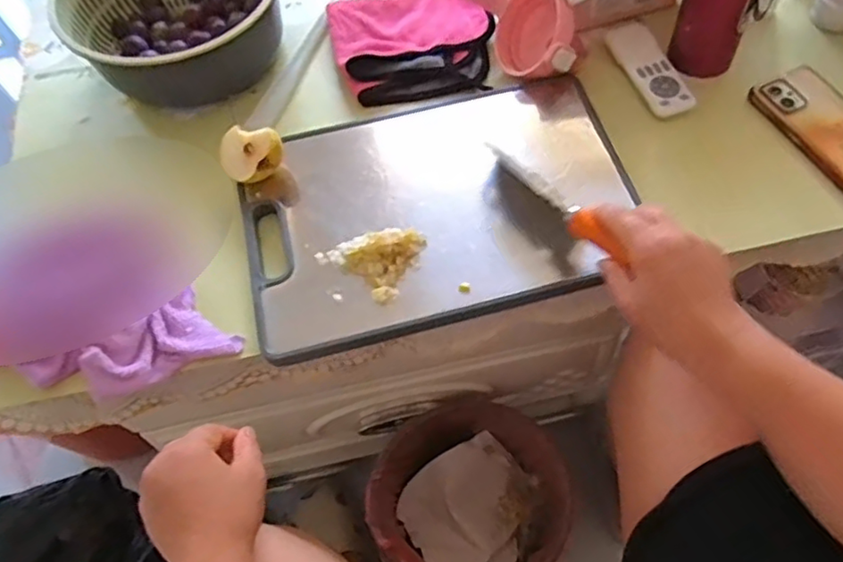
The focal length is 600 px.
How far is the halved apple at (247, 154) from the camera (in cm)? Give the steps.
Opposite edges: (219, 154), (283, 154)
Actual span parallel to the image plane: about 5.9 cm
Apparent span = 283 - 219 = 64 px
Distance from the camera = focal length * actual span / apparent span = 600 * 5.9 / 64 = 55.3 cm
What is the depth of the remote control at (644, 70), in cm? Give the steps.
Opposite edges: (619, 25), (680, 114)
Actual span parallel to the image plane: about 11.1 cm
Apparent span = sqrt((680 - 619)^2 + (114 - 25)^2) = 108 px
Distance from the camera = focal length * actual span / apparent span = 600 * 11.1 / 108 = 61.7 cm
